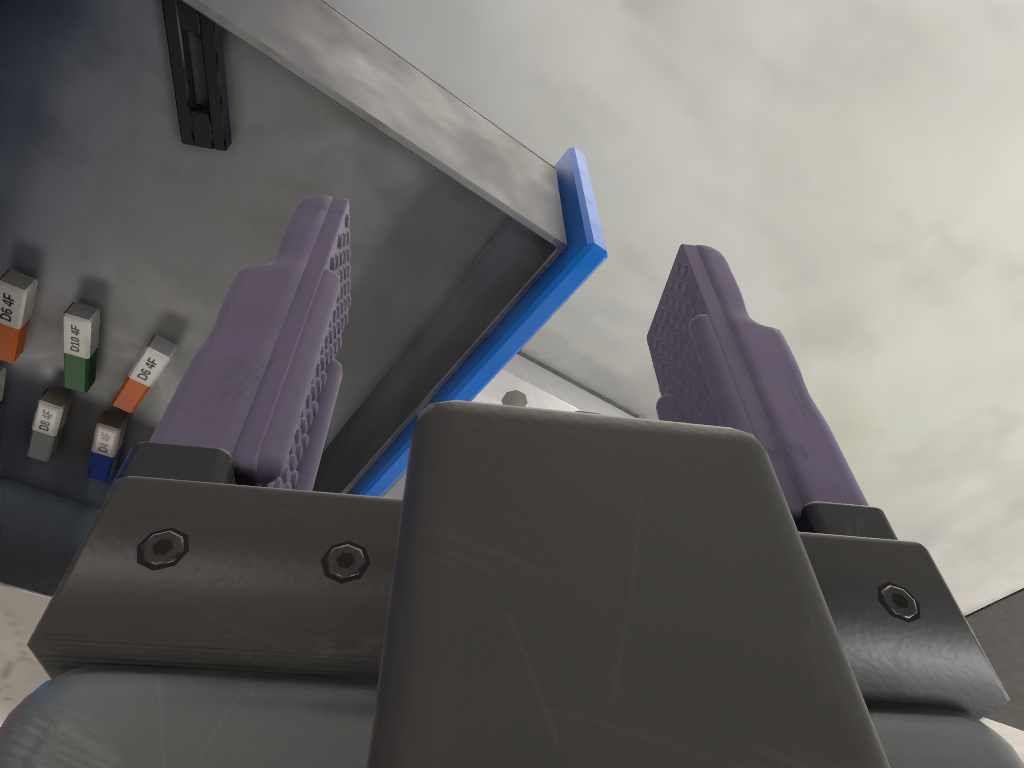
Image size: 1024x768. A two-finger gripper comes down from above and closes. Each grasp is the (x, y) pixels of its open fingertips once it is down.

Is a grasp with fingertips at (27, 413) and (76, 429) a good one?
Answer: Yes

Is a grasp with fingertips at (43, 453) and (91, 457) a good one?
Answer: No

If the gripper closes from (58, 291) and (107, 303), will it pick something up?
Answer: No

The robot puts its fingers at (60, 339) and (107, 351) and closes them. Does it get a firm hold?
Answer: Yes

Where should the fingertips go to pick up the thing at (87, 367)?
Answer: [[56, 337], [111, 353]]

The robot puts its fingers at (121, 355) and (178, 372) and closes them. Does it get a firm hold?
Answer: Yes

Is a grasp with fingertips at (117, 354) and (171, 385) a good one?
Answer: Yes

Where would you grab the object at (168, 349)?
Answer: [[121, 358], [168, 381]]

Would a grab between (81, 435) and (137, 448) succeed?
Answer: Yes

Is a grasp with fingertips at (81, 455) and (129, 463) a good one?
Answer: Yes

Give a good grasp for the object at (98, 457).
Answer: [[86, 436], [133, 449]]

